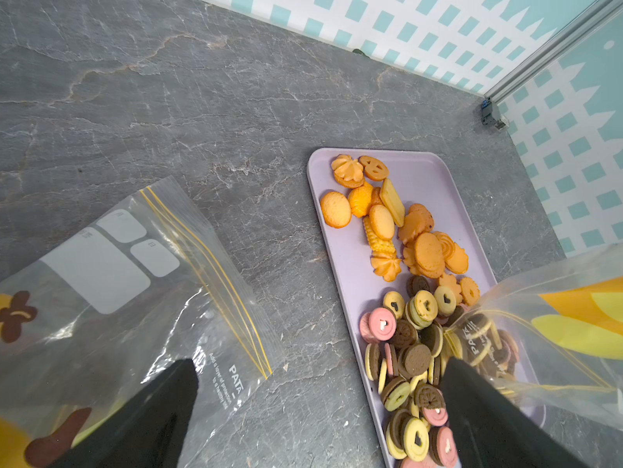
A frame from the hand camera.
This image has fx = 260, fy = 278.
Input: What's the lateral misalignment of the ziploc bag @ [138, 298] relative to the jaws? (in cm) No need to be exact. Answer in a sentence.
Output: The lateral offset of the ziploc bag @ [138, 298] from the gripper fingertips is 10 cm left.
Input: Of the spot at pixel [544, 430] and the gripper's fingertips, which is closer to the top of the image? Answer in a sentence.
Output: The gripper's fingertips are nearer the top of the image than the spot at pixel [544, 430].
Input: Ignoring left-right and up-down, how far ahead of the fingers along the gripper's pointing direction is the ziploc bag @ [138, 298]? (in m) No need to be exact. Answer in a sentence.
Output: Looking down the gripper's axis, the fingertips are behind the ziploc bag @ [138, 298] by 0.06 m.
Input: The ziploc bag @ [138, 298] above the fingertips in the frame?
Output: Yes.
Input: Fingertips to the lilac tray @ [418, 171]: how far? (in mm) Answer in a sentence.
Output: The separation between the fingertips and the lilac tray @ [418, 171] measures 387 mm.
